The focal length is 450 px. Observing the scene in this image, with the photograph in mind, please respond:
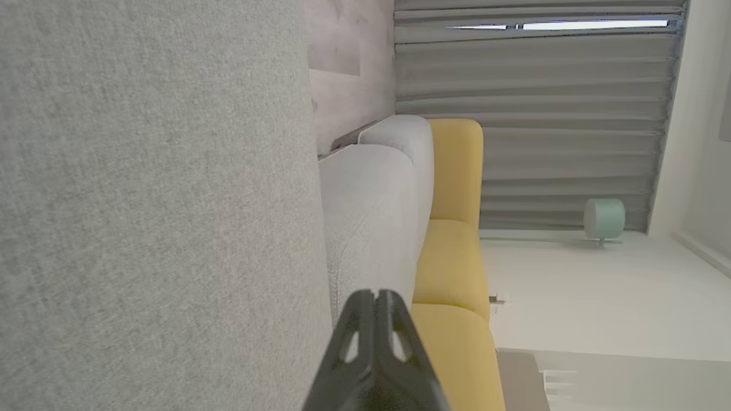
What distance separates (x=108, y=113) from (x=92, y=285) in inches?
2.13

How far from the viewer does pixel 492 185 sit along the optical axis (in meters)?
3.700

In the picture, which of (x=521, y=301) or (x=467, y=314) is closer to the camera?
(x=467, y=314)

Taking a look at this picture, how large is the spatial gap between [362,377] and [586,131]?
384.9cm

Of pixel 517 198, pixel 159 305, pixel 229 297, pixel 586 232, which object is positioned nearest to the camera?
pixel 159 305

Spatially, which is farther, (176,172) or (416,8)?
(416,8)

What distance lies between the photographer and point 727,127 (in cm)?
305.4

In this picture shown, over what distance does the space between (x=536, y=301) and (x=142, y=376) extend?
2.524 metres

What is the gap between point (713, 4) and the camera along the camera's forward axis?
3.107 meters

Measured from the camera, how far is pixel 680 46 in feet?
10.530

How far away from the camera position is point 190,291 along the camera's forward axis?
180 mm

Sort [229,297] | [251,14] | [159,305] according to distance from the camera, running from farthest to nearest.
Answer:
[251,14]
[229,297]
[159,305]

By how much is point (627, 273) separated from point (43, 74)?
3199 mm

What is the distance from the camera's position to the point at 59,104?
5.02 inches

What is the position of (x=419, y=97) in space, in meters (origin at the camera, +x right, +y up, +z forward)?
(0.426, 0.832, 3.653)

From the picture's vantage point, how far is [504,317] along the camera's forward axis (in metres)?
2.251

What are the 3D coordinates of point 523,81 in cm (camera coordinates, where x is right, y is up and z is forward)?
(118.6, 92.3, 348.8)

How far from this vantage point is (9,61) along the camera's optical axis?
115 millimetres

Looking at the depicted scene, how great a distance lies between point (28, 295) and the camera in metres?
0.114

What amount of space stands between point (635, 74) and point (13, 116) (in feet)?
12.914

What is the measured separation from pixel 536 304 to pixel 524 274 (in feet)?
1.371

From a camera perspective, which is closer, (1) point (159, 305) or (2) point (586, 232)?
(1) point (159, 305)

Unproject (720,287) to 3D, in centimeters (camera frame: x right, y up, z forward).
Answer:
(208.0, -47.3, 250.1)
